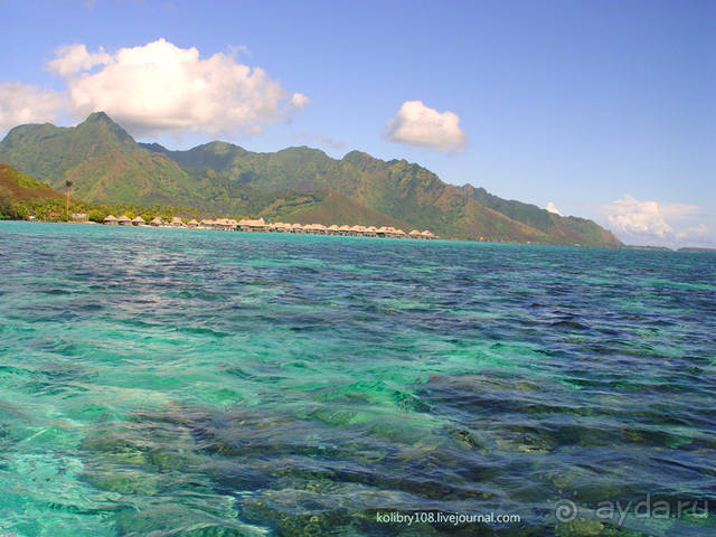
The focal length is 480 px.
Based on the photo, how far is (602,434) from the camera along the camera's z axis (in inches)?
289

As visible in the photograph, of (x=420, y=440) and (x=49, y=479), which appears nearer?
(x=49, y=479)

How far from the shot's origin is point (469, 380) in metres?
10.1

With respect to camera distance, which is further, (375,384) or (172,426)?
(375,384)

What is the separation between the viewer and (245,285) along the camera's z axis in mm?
25422

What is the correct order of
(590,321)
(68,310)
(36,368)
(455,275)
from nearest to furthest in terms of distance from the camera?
1. (36,368)
2. (68,310)
3. (590,321)
4. (455,275)

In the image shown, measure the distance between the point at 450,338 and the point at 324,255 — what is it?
165 ft

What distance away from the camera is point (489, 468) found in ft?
19.5

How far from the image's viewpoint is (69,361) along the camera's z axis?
1023cm

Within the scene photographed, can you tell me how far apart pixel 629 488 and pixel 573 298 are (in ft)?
77.7

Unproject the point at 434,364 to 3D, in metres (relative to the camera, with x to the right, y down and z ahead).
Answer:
(1.84, 2.30, 11.45)

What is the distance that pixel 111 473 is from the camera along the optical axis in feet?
18.2

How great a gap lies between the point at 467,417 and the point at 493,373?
10.7ft

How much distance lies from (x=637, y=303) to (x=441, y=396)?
2226 cm

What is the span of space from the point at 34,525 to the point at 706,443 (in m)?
8.77

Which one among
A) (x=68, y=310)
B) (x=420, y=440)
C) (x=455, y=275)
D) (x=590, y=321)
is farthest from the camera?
(x=455, y=275)

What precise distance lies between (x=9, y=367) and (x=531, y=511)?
9949 mm

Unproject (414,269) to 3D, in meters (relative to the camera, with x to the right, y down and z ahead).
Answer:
(5.53, 0.05, 46.59)

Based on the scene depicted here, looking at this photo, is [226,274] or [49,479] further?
[226,274]

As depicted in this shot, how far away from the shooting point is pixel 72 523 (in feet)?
15.4

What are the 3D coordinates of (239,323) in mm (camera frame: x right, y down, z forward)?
(-3779, 1773, 15234)

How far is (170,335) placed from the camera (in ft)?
43.4

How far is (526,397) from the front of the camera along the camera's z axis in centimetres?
901
